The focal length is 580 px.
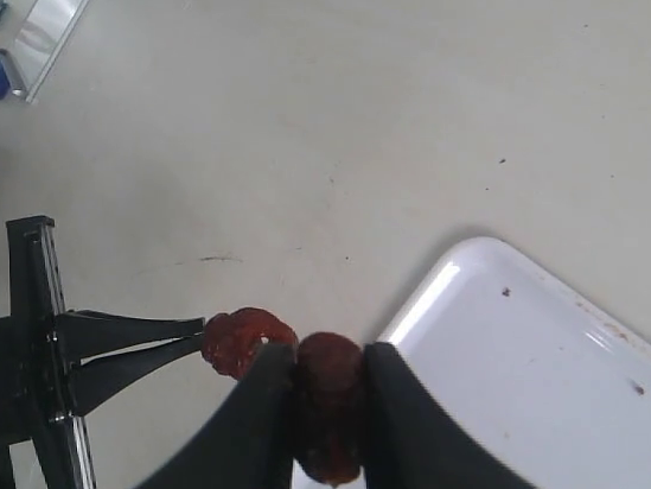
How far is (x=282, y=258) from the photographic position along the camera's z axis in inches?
18.39

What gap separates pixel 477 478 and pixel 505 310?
265 millimetres

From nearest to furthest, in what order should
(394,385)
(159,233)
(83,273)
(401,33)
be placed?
(394,385), (401,33), (159,233), (83,273)

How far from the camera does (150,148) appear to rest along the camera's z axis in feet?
2.288

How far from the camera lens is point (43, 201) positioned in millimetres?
876

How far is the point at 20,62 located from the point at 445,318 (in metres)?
1.243

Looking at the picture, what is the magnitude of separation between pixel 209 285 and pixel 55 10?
0.984 m

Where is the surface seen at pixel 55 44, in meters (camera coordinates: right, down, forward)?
(-0.524, -0.388, 1.127)

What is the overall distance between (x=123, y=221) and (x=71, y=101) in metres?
0.381

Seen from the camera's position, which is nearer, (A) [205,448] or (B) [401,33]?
(A) [205,448]

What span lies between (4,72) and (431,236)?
120.0cm

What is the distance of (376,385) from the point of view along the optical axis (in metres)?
0.098

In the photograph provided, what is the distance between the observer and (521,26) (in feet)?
1.262

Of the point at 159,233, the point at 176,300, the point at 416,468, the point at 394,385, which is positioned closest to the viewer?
the point at 416,468

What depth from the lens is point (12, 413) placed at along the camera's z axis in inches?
10.11

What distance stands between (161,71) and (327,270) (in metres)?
0.454

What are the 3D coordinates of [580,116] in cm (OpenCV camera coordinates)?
(14.6, -7.3, 33.6)

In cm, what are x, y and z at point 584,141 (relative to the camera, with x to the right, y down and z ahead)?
(14.5, -5.8, 32.9)

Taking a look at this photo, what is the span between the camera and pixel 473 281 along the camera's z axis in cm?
34.4

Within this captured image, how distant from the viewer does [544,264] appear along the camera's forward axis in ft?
1.050

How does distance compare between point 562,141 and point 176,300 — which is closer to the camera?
point 562,141

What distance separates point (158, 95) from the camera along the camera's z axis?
0.730 m

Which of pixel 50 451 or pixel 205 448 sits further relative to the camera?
pixel 50 451
